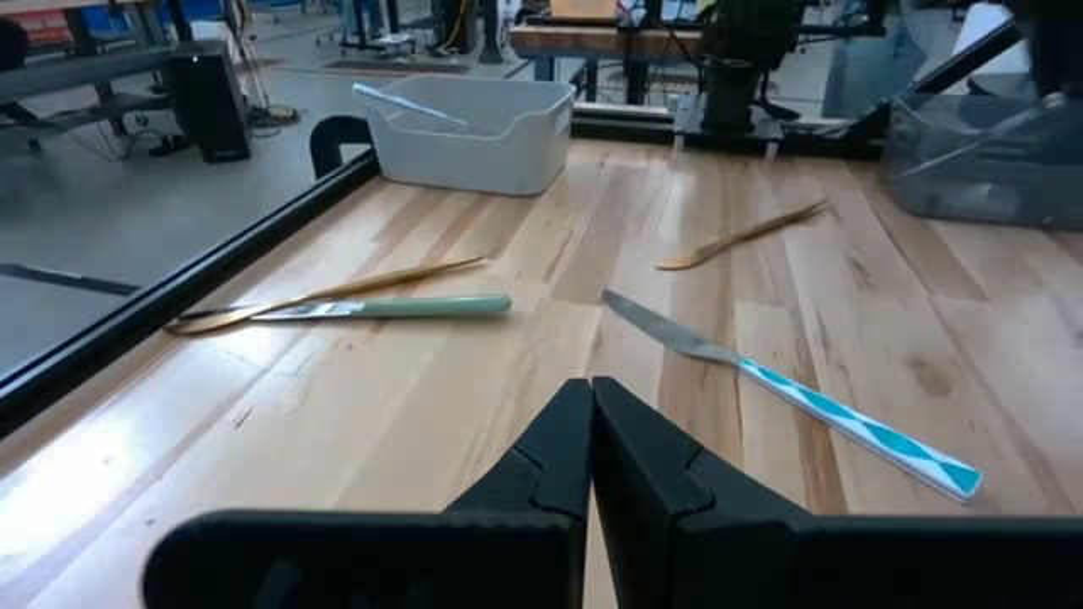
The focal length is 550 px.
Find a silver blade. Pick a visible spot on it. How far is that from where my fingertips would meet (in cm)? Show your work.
Where the fingertips would meet: at (595, 405), depth ≈ 11.0 cm
Silver blade: at (672, 334), depth ≈ 35.2 cm
Ahead = object depth − fingertip depth = 35.2 − 11.0 = 24.2 cm
Right of the fingertips ≈ 7.2 cm
Down from the fingertips ≈ -0.3 cm
Distance = √(ahead² + right² + down²) = √(24.2² + 7.2² + (-0.3)²) = 25.3 cm
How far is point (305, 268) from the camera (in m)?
0.42
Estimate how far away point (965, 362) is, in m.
0.33
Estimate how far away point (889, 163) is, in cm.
53.8
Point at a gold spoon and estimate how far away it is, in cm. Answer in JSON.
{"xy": [745, 234], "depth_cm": 46.6}
